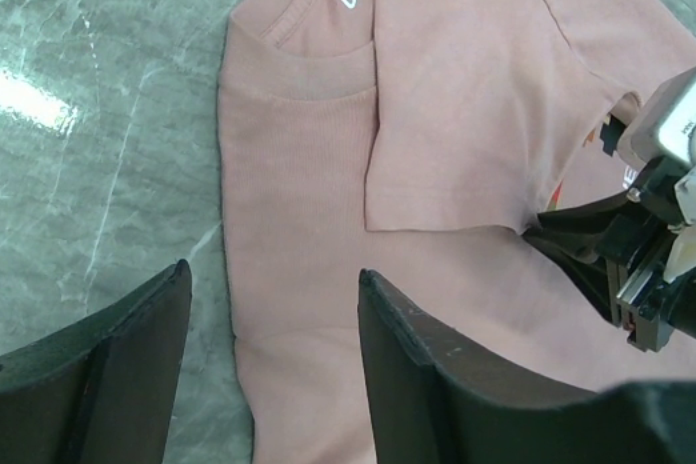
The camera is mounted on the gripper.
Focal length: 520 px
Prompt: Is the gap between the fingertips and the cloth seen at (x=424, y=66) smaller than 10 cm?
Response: no

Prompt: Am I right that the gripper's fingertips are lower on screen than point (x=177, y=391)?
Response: no

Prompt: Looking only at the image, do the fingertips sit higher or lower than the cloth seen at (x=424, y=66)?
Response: lower

